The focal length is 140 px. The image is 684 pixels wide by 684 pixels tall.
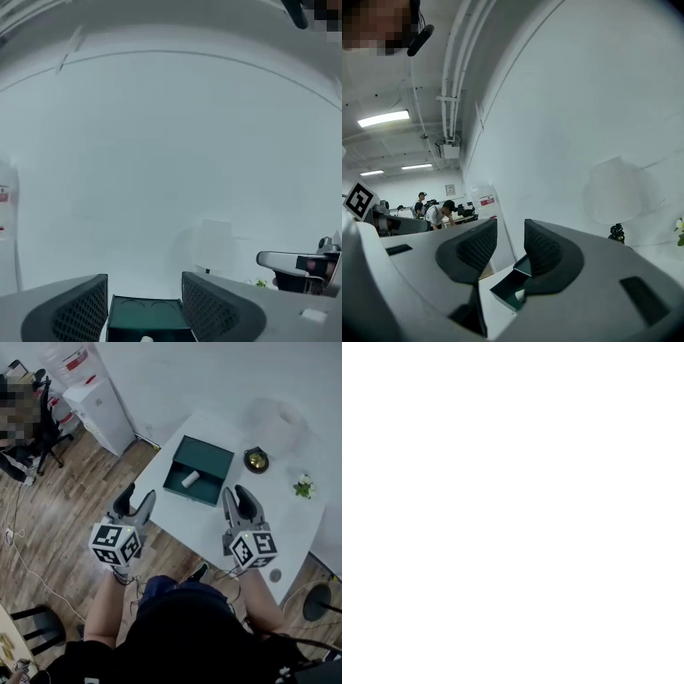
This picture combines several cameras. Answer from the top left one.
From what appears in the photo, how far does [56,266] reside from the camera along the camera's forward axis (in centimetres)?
52.3

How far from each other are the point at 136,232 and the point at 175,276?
0.912 ft

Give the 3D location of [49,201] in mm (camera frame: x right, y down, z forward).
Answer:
(-664, 144, 615)

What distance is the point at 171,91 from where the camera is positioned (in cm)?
79.4

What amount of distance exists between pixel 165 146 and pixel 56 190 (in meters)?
0.63

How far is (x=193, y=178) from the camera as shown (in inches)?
26.48

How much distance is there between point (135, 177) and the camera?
0.66m

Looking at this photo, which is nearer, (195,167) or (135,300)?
(135,300)

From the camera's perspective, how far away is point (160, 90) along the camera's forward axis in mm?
794

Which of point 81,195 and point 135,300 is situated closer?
point 135,300

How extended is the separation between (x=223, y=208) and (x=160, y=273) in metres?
0.42

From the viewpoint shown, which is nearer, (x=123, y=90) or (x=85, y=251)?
(x=85, y=251)

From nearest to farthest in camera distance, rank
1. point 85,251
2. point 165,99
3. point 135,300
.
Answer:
point 135,300 < point 85,251 < point 165,99

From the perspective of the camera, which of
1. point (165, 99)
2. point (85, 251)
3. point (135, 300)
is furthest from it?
point (165, 99)

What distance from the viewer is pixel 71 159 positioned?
2.224 ft

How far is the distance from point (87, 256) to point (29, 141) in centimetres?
85.1

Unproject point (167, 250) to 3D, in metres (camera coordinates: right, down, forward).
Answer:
(-0.009, 0.354, 0.584)

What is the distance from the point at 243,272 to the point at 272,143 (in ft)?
2.22

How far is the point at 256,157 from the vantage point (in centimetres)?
71.3

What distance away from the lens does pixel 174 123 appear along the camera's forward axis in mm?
740

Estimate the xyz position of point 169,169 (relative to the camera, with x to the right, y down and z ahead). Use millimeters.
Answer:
(-8, -9, 680)

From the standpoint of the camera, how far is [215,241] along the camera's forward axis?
1.660 ft

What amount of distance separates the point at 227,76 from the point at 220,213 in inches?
32.26
